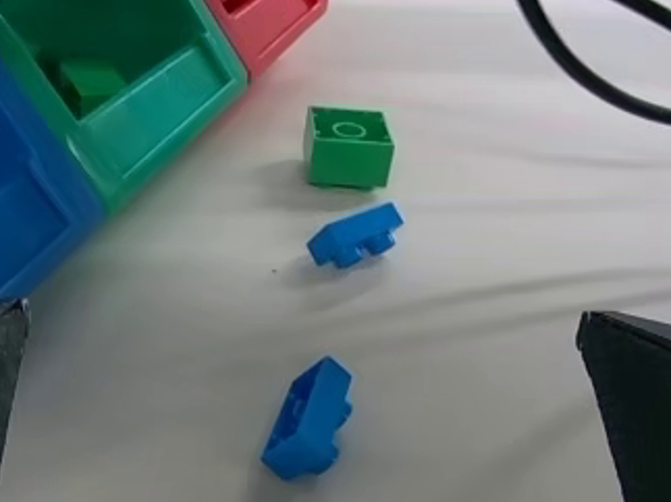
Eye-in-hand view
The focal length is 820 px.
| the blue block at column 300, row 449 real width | 1.6cm. |
